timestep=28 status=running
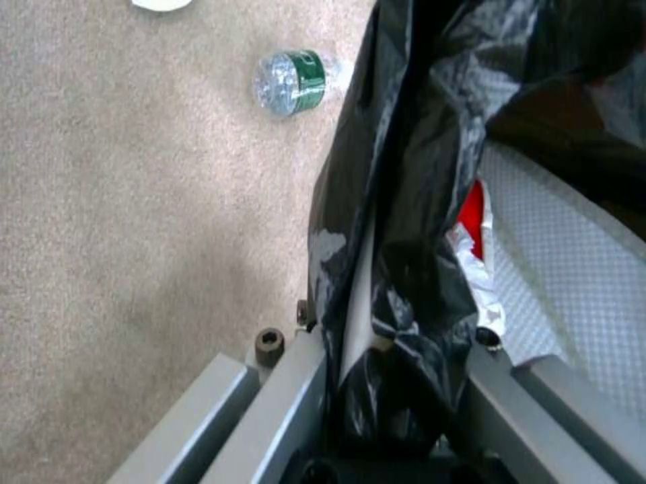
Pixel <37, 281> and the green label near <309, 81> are 32.1 cm apart.
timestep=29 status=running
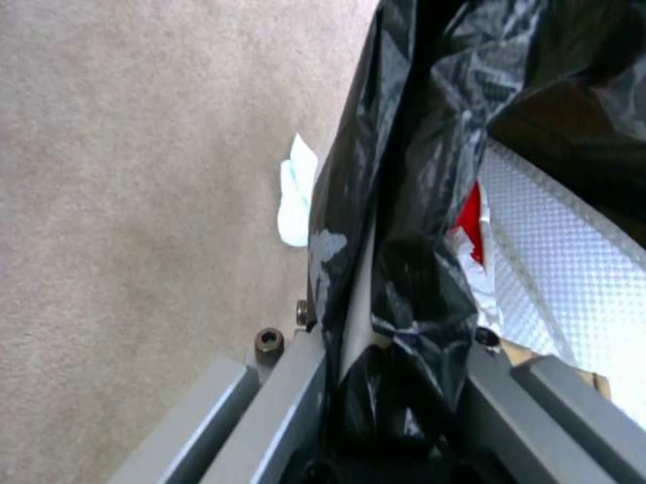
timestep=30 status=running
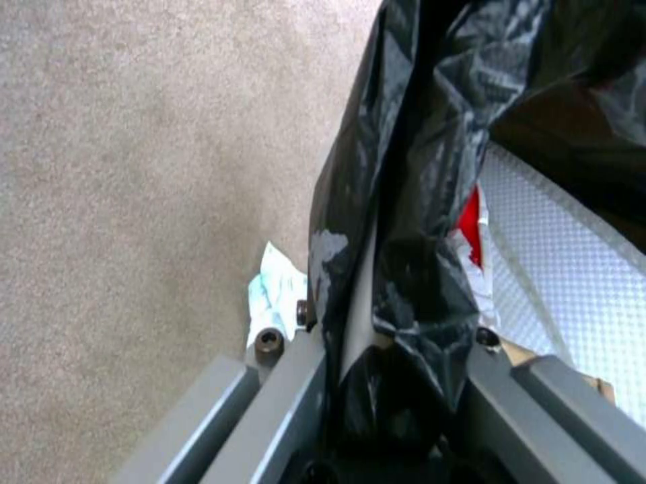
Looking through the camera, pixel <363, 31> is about 72.0 cm away.
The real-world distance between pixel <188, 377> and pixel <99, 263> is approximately 12.4 cm.
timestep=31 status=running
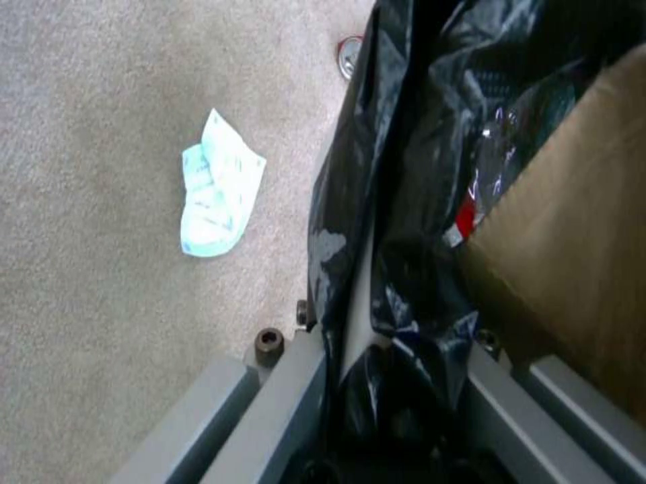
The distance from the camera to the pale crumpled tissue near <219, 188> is 39.2 cm.
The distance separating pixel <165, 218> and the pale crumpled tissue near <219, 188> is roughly 6.6 cm.
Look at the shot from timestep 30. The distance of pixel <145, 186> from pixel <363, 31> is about 55.6 cm.
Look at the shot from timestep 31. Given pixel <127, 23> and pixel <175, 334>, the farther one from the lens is pixel <175, 334>.
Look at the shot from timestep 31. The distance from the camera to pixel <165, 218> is 35.7 cm.
